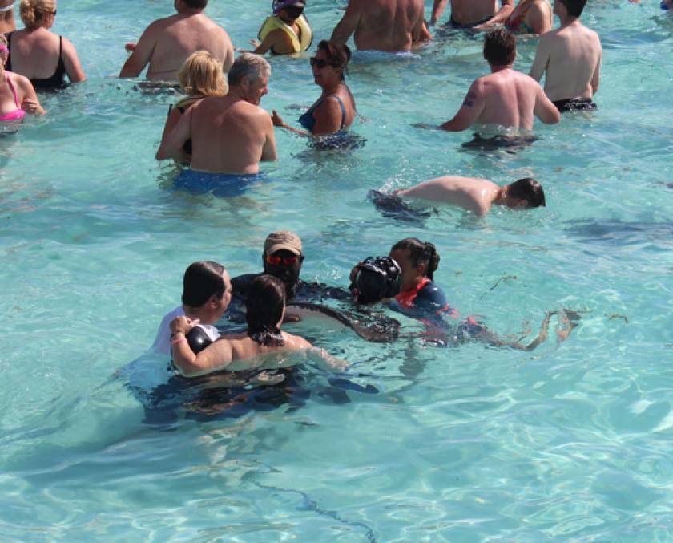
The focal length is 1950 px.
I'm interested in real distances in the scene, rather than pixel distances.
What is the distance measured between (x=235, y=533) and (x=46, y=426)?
204 cm

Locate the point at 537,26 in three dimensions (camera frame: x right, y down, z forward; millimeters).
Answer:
(2561, -3106, 24765)

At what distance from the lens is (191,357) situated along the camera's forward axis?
9.27m

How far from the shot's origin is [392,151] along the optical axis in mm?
18588

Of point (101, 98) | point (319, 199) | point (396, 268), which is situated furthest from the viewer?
point (101, 98)

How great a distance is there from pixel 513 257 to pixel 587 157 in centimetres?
442

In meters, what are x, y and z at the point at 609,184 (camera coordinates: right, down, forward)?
(2.43, -0.77, 17.37)

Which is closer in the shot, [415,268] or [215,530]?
[215,530]

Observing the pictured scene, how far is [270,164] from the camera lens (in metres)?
17.4

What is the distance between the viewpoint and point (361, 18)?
22.8m

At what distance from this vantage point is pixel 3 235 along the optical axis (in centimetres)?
1480

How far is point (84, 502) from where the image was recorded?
8923 millimetres

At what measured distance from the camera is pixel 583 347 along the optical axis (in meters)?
12.0

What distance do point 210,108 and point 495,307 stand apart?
3250 millimetres

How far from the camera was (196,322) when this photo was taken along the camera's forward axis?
971 cm

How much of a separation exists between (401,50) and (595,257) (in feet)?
31.4

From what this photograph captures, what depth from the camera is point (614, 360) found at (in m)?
11.7

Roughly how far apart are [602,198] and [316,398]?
7.02 metres

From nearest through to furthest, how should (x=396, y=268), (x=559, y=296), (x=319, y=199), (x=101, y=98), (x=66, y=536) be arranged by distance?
(x=66, y=536), (x=396, y=268), (x=559, y=296), (x=319, y=199), (x=101, y=98)

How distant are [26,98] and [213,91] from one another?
3341 millimetres

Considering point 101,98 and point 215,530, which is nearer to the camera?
point 215,530

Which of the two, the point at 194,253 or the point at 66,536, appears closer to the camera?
the point at 66,536

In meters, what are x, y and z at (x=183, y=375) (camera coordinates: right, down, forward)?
(-0.76, 0.52, 9.66)
